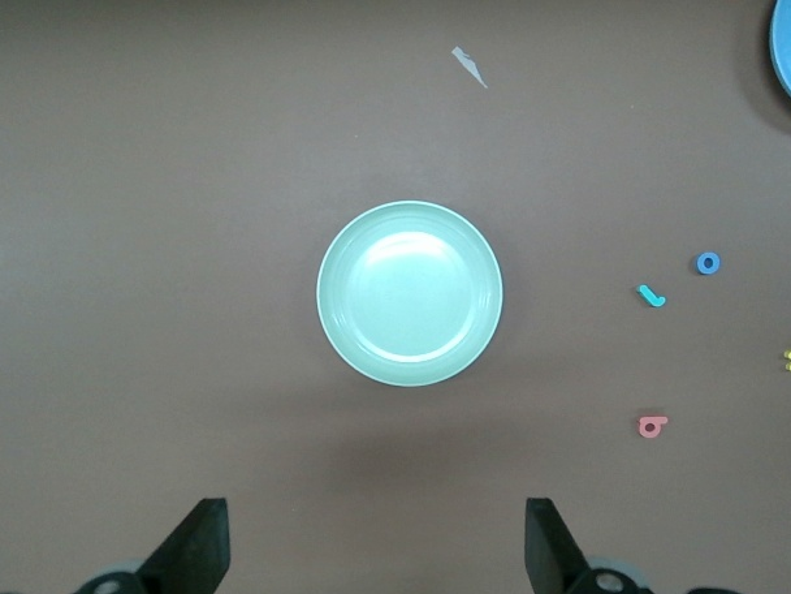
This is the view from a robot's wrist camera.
[INFO] the green plate at (410, 276) lateral side vs the fingertips: right
[INFO] forward TCP travel left to the green plate at (410, 276): 398 millimeters
